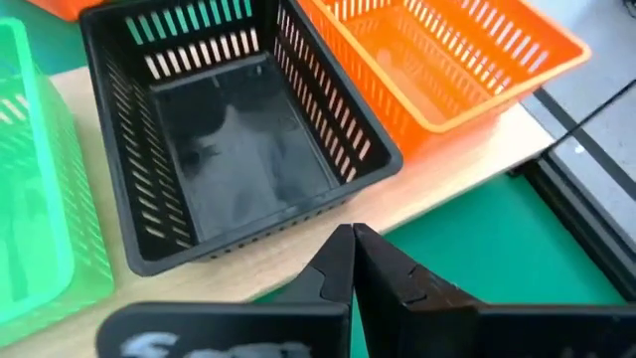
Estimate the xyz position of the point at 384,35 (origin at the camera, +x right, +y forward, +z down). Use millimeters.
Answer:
(51, 256, -117)

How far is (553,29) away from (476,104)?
0.06 metres

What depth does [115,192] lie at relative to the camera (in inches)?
5.06

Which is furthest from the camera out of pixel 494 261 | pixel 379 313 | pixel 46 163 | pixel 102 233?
pixel 494 261

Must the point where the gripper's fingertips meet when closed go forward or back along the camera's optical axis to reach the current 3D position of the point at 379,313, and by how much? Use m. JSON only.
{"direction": "back", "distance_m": 0.036}

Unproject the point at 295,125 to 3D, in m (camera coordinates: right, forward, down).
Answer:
(-0.016, 0.214, -0.037)

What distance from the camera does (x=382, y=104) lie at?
0.17 m

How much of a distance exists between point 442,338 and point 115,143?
0.15 meters

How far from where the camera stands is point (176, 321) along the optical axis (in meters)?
0.04

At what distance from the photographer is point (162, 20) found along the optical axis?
19.5 cm

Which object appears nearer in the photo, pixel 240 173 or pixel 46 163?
pixel 46 163

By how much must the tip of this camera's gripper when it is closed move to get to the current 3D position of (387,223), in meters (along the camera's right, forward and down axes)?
(0.028, 0.079, 0.006)

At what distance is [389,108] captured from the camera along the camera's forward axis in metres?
0.16

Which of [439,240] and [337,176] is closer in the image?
[337,176]

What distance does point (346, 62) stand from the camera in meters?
0.17

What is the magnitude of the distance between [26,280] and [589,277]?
33.8 centimetres

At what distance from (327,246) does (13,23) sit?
204 mm

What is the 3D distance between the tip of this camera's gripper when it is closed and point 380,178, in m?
0.04

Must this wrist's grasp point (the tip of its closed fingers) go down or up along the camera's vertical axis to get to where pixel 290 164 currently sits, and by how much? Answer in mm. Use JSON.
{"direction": "up", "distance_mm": 29}

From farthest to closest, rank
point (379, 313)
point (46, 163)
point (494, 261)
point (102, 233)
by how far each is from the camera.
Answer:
point (494, 261)
point (102, 233)
point (46, 163)
point (379, 313)

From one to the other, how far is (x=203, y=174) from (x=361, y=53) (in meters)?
0.12

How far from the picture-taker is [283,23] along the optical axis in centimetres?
19.8

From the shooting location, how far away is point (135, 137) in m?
0.16

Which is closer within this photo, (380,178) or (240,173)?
(380,178)

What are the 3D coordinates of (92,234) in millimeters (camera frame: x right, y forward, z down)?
(-109, 153, 25)

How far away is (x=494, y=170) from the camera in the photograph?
202mm

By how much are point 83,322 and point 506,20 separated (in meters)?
0.29
